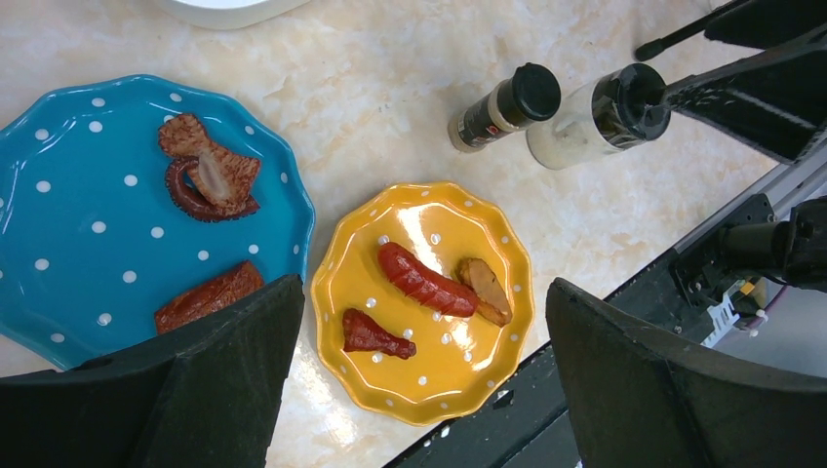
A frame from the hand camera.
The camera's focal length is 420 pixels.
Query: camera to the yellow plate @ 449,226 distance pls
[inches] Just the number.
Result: 14.5
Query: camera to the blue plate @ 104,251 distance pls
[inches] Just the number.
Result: 10.7
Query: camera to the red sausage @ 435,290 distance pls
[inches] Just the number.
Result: 12.9
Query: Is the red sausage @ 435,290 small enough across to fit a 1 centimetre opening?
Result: no
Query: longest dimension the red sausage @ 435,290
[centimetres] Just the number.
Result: 9.0
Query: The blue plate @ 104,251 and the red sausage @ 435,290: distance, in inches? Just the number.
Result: 8.9
